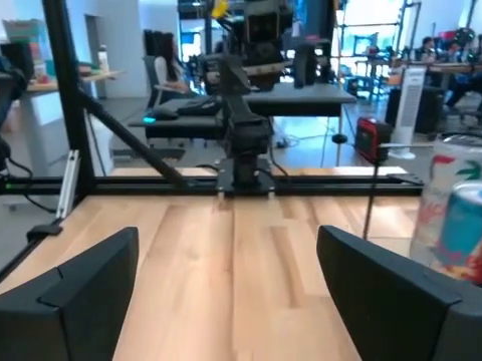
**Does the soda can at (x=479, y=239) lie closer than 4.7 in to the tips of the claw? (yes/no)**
No

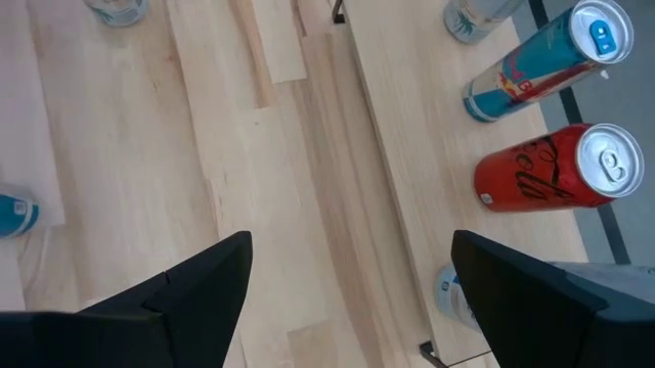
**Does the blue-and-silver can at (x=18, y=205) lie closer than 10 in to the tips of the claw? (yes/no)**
No

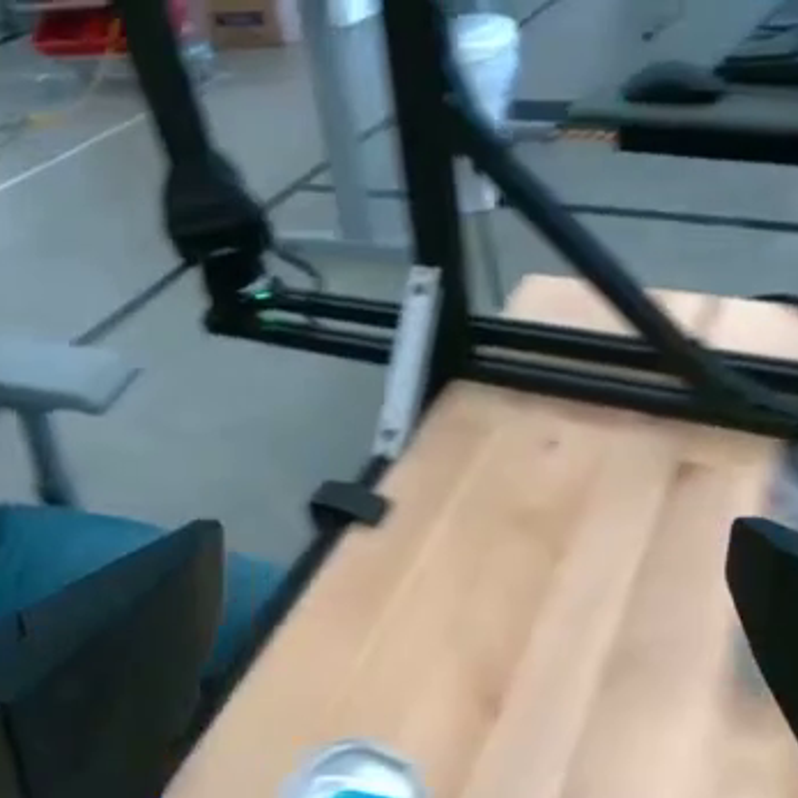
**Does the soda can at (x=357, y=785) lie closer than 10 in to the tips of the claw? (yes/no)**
Yes

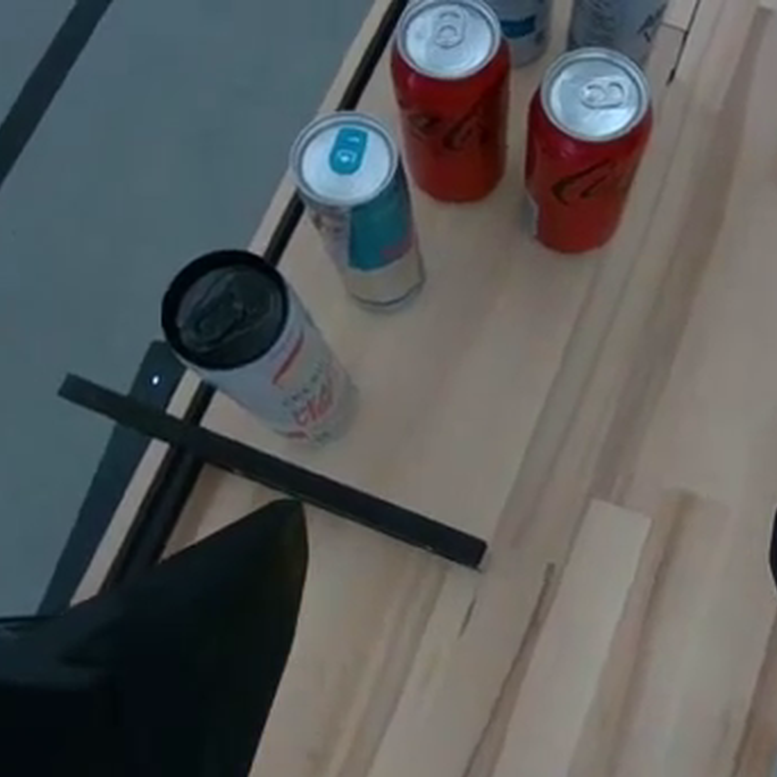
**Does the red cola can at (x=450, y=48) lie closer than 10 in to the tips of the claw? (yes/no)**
No

